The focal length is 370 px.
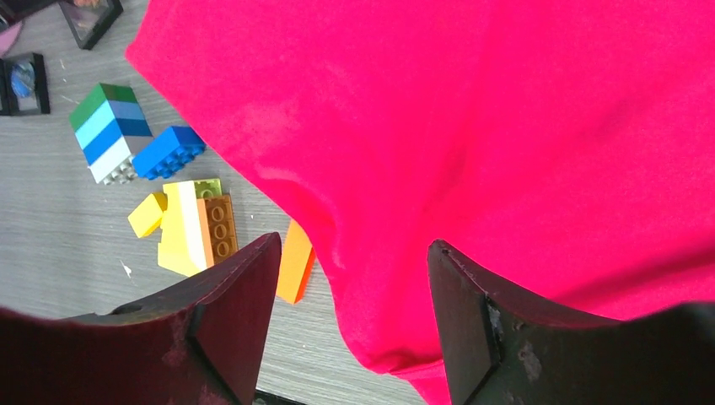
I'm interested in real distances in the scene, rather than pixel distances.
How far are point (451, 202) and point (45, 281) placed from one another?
553 millimetres

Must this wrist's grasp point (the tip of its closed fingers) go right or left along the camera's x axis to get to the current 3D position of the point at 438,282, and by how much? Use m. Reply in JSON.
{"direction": "right", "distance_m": 0.030}

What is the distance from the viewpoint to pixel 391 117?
0.861ft

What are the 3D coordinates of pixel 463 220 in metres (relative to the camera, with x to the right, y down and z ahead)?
(0.071, 0.012, 0.251)

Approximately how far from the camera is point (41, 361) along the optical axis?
0.137ft

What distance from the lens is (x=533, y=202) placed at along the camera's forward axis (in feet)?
0.763

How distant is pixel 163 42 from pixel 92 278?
300 millimetres

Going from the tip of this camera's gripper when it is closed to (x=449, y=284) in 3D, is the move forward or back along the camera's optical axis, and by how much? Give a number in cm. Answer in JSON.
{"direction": "back", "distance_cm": 3.8}

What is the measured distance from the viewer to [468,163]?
0.805 feet

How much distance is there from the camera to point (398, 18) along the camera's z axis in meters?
0.251

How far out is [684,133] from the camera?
199mm

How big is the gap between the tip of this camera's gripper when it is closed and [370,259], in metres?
0.131

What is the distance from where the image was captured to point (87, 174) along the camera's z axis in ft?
1.376

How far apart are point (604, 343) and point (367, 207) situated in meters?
0.232

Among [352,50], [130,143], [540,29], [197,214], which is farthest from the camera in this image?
[130,143]

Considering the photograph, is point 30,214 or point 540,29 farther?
point 30,214

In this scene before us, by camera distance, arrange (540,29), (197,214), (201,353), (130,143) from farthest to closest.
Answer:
(130,143)
(197,214)
(540,29)
(201,353)

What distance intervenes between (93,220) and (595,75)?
51.2 cm

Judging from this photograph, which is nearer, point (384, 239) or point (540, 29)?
point (540, 29)

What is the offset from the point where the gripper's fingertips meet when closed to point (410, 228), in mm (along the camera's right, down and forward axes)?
(40, 1, 116)

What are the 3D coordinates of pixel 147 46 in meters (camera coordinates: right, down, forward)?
(-0.206, -0.152, 0.350)

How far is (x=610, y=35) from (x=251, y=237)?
30.1 cm

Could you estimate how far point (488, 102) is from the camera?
23.6cm

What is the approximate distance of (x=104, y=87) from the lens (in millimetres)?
345

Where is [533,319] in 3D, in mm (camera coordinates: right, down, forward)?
(32, 21, 66)

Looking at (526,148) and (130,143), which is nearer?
(526,148)

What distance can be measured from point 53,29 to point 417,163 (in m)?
0.449
